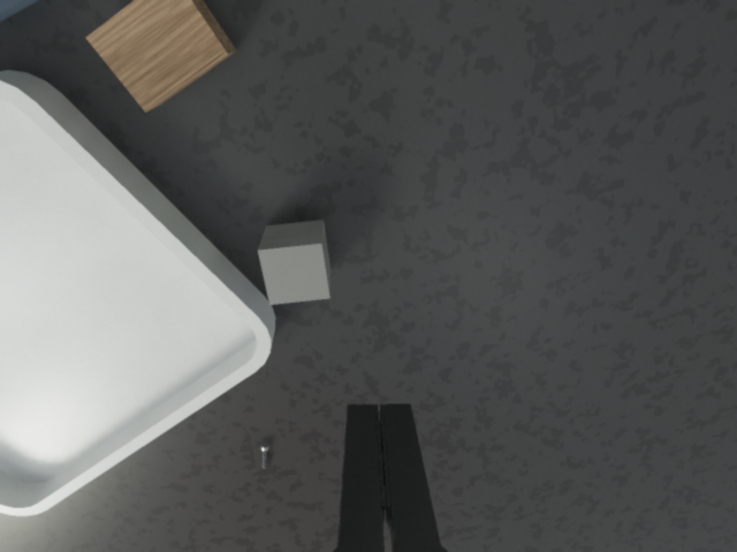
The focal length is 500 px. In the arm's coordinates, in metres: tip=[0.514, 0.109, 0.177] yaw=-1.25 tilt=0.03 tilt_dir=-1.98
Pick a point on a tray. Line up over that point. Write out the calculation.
Tray: pixel (101, 304)
Going straight down, the gripper lands at: (363, 266)
Offset right in the image ~ -0.143 m
Offset up in the image ~ -0.022 m
Image right, in the arm's axes = (cos(yaw), sin(yaw)) = (cos(-1.25), sin(-1.25)) = (0.315, -0.949)
Image up, in the arm's axes = (-sin(yaw), cos(yaw)) = (0.949, 0.315)
Move = offset right * image right + offset up * image up = -0.143 * (0.315, -0.949) + (-0.022) * (0.949, 0.315) = (-0.066, 0.129) m
Goal = tip + move = (0.514, 0.109) + (-0.066, 0.129) = (0.448, 0.238) m
Length of the move = sqrt((-0.066)**2 + 0.129**2) = 0.145 m
Lined up before the move (within 0.02 m)? 0.145 >= 0.02, so no
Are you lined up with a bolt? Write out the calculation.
Bolt: pixel (264, 450)
Going straight down, the gripper lands at: (363, 266)
Offset right in the image ~ -0.063 m
Offset up in the image ~ -0.134 m
Image right, in the arm's axes = (cos(yaw), sin(yaw)) = (cos(-1.25), sin(-1.25)) = (0.315, -0.949)
Image up, in the arm's axes = (-sin(yaw), cos(yaw)) = (0.949, 0.315)
Move = offset right * image right + offset up * image up = -0.063 * (0.315, -0.949) + (-0.134) * (0.949, 0.315) = (-0.147, 0.018) m
Goal = tip + move = (0.514, 0.109) + (-0.147, 0.018) = (0.367, 0.127) m
Length of the move = sqrt((-0.147)**2 + 0.018**2) = 0.148 m
Lined up (within 0.02 m)? 0.148 >= 0.02, so no
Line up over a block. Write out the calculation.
Block: pixel (295, 262)
Going straight down, the gripper lands at: (363, 266)
Offset right in the image ~ -0.034 m
Offset up in the image ~ 0.017 m
Image right, in the arm's axes = (cos(yaw), sin(yaw)) = (cos(-1.25), sin(-1.25)) = (0.315, -0.949)
Image up, in the arm's axes = (-sin(yaw), cos(yaw)) = (0.949, 0.315)
Move = offset right * image right + offset up * image up = -0.034 * (0.315, -0.949) + 0.017 * (0.949, 0.315) = (0.005, 0.038) m
Goal = tip + move = (0.514, 0.109) + (0.005, 0.038) = (0.519, 0.147) m
Length of the move = sqrt(0.005**2 + 0.038**2) = 0.038 m
Lined up before the move (within 0.02 m)? 0.038 >= 0.02, so no
